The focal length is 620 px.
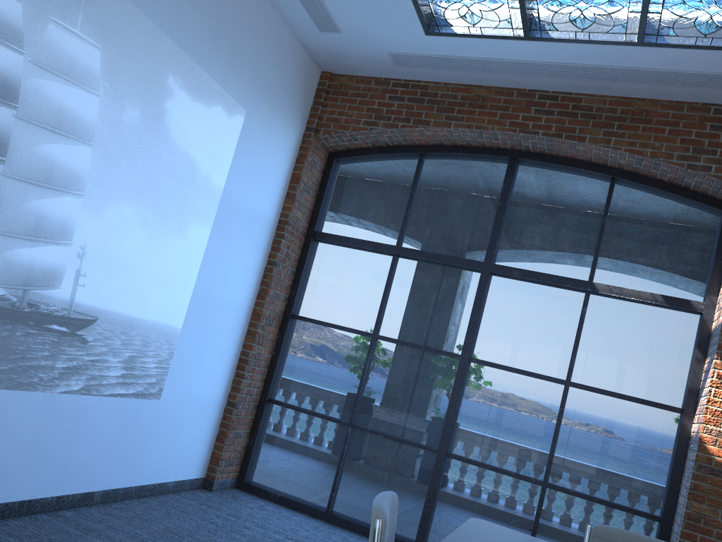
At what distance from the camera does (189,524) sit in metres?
4.41

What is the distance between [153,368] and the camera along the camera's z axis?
458cm

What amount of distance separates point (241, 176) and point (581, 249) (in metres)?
2.92

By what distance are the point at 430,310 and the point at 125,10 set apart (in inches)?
132

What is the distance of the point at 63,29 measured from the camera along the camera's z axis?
11.0ft

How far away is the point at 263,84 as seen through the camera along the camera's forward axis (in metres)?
5.13

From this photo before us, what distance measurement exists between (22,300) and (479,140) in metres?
3.89

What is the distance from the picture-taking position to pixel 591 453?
4.98 metres

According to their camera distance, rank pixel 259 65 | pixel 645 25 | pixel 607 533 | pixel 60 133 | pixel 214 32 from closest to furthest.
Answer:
pixel 607 533, pixel 60 133, pixel 645 25, pixel 214 32, pixel 259 65

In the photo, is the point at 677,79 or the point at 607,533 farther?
the point at 677,79

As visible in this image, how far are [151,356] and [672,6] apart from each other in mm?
4164

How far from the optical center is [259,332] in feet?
18.7

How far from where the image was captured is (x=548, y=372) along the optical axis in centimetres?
521

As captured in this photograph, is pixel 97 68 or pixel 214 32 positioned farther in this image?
pixel 214 32

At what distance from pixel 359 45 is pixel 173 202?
7.08 feet

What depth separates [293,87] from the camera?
219 inches

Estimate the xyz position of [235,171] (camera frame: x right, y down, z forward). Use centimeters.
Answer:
(-101, -100, 503)

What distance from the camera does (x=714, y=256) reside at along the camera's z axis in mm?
4902

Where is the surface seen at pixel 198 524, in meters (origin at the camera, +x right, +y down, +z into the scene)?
(-1.17, 1.64, 4.49)

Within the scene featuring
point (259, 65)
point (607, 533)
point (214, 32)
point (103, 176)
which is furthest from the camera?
point (259, 65)

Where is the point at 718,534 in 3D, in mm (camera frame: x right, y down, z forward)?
(2398, 1597, 4186)

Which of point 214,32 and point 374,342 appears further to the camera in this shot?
point 374,342

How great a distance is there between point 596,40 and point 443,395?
3015 mm
